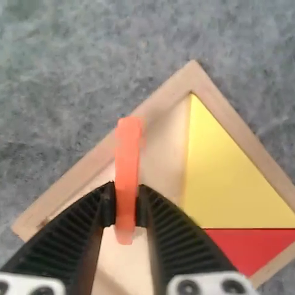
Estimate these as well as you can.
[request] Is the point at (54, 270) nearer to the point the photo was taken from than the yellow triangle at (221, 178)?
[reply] yes
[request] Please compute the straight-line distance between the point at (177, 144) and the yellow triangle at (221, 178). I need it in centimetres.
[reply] 2.9 cm
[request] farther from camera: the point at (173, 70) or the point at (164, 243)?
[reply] the point at (173, 70)
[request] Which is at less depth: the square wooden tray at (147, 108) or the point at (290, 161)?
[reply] the square wooden tray at (147, 108)
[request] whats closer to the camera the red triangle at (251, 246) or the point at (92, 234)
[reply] the point at (92, 234)
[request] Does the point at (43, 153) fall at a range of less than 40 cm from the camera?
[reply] yes
